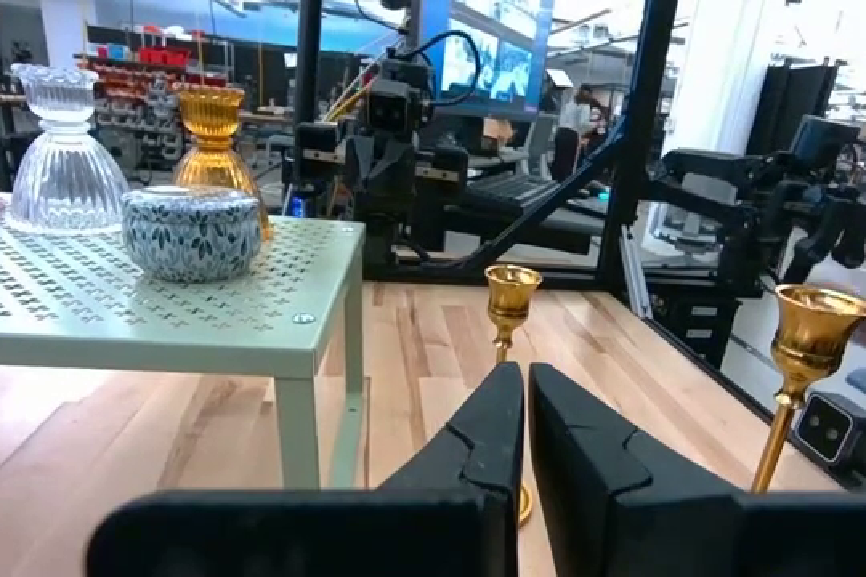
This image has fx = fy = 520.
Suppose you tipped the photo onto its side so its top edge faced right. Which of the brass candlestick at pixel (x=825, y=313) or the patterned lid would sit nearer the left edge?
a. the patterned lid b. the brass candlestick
b. the brass candlestick
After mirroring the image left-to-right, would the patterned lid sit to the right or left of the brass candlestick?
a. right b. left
a. right
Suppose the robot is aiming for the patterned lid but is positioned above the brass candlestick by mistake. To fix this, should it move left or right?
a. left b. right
a. left
